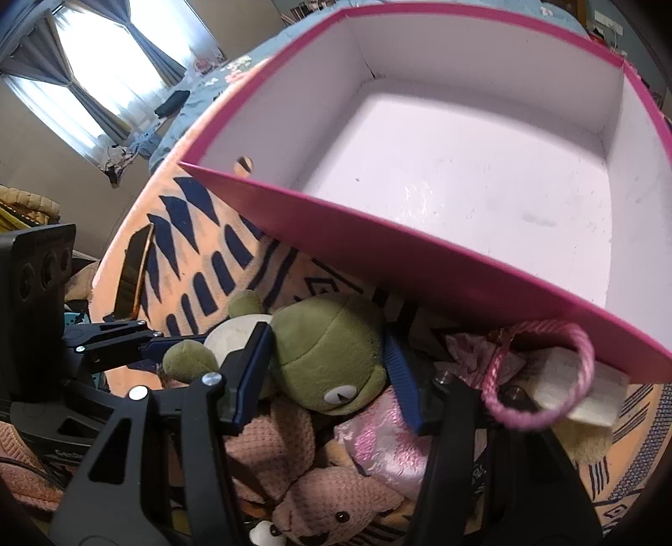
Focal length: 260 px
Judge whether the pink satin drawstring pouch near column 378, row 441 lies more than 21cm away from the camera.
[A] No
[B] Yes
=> A
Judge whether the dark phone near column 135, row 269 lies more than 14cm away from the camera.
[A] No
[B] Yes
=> B
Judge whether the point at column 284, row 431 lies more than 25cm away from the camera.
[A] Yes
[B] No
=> B
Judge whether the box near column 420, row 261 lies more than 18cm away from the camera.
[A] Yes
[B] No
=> B
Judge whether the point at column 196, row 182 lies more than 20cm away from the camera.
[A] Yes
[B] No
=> A
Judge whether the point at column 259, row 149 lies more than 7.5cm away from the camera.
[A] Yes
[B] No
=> A
